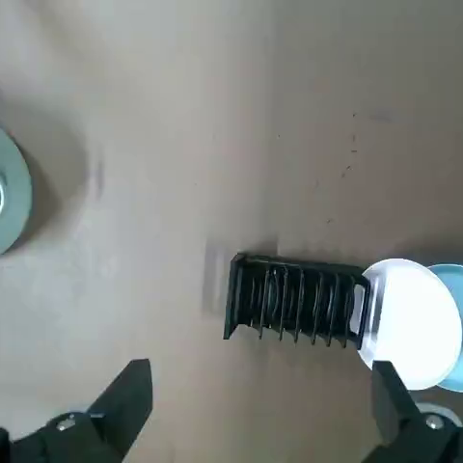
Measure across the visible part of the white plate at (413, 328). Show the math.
Real span ~ 14.3 cm
Opposite edges: (366, 321), (461, 327)
Span in the image = sqrt((461 - 366)**2 + (327 - 321)**2) = 95 px
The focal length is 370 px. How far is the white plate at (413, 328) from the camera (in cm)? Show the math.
Distance = focal length * real span / span in the image = 370 * 14.3 / 95 = 55.7 cm
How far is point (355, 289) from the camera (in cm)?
58.4
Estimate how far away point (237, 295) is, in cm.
57.5
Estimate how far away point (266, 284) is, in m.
0.582
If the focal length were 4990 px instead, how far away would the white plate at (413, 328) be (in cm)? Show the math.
Distance = focal length * real span / span in the image = 4990 * 14.3 / 95 = 751.1 cm
